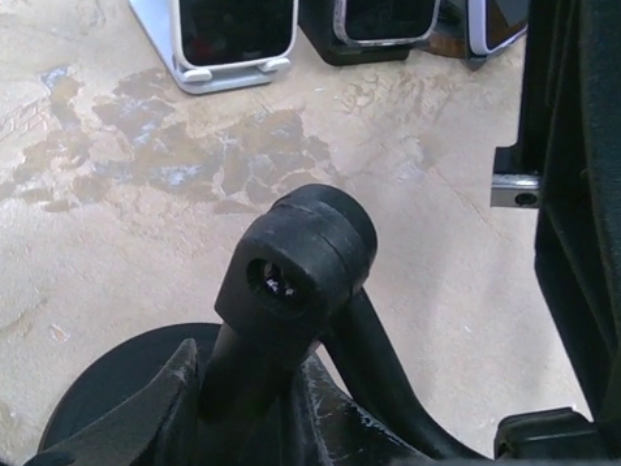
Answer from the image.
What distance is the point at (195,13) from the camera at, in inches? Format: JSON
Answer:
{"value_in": 12}
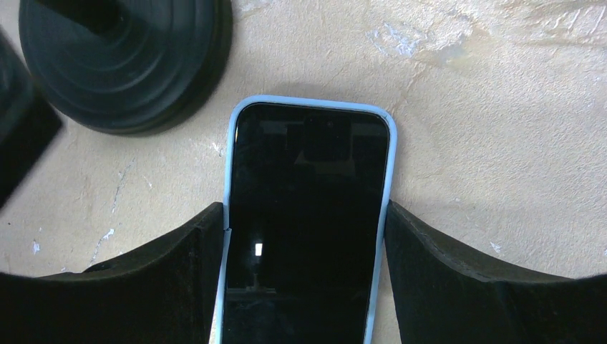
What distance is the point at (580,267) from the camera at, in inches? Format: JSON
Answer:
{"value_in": 6}
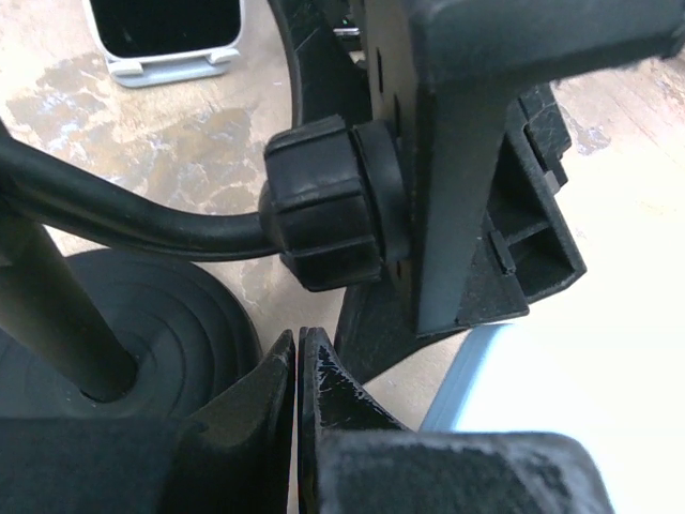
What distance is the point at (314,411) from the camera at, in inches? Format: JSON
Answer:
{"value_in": 3}
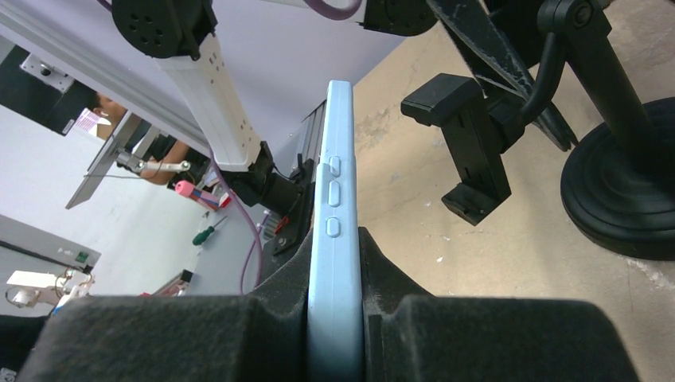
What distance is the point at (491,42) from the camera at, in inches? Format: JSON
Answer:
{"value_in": 7}
